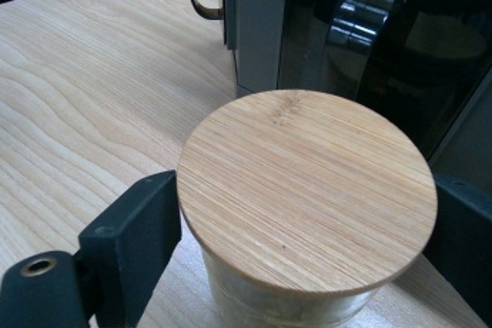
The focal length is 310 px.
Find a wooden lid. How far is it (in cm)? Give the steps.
Pixel: (305, 188)
Edges: (178, 192), (434, 192)
Apparent span = 434 - 178 = 256 px
Real span ≈ 5.5 cm
Distance = focal length · real span / apparent span = 310 · 5.5 / 256 = 6.7 cm
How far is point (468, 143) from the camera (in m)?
0.120
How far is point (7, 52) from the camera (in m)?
0.264
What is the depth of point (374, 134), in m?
0.077
